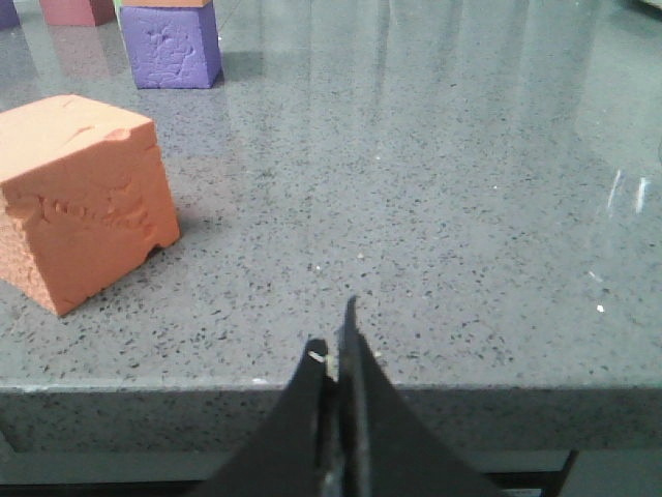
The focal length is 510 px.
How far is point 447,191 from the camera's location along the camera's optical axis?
0.891 feet

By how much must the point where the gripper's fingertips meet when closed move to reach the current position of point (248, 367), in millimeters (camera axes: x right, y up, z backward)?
(-30, -13, -61)

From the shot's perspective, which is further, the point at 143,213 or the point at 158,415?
the point at 143,213

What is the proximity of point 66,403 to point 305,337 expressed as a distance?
0.083m

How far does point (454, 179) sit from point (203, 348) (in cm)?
16.6

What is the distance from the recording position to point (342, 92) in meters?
0.395

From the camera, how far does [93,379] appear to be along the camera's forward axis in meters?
0.175

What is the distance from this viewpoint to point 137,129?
200 mm

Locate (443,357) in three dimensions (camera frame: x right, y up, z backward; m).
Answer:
(0.040, -0.042, -0.179)

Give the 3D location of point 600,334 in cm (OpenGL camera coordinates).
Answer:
(9.9, -3.6, -18.6)

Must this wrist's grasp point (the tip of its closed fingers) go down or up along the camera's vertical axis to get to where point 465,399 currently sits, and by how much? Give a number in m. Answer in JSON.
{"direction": "down", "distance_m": 0.022}

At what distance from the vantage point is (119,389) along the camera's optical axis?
6.74 inches

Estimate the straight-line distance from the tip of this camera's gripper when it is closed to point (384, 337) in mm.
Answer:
73

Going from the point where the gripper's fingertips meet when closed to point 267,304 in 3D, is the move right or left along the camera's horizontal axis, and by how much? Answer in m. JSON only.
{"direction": "left", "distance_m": 0.027}

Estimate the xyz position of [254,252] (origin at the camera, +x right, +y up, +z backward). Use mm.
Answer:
(-33, -7, -230)

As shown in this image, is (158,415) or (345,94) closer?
(158,415)

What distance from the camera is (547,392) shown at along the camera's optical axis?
0.168 metres

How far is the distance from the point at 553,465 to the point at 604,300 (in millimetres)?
65

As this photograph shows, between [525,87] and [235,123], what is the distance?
225 mm

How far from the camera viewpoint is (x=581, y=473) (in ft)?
0.602

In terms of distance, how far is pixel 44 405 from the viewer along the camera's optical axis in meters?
0.174

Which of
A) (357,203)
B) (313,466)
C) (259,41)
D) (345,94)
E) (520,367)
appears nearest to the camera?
(313,466)

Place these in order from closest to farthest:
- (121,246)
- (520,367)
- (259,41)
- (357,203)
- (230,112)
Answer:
(520,367)
(121,246)
(357,203)
(230,112)
(259,41)

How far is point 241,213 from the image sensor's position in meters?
0.257

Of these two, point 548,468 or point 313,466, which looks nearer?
point 313,466

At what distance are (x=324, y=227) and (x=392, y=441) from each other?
176 millimetres

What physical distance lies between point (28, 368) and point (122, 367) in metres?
0.033
